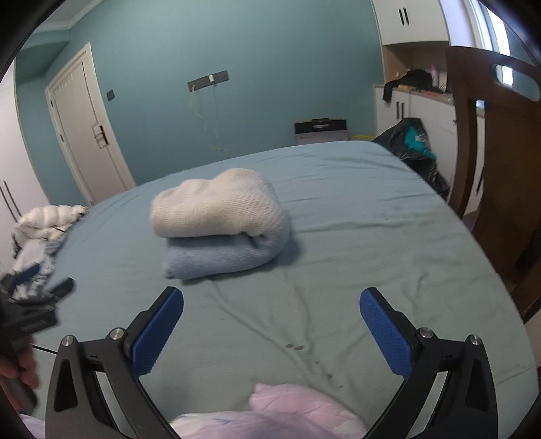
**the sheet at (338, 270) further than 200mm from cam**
yes

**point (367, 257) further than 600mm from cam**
no

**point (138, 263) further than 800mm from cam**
no

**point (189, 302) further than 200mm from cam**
yes

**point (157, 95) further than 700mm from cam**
yes

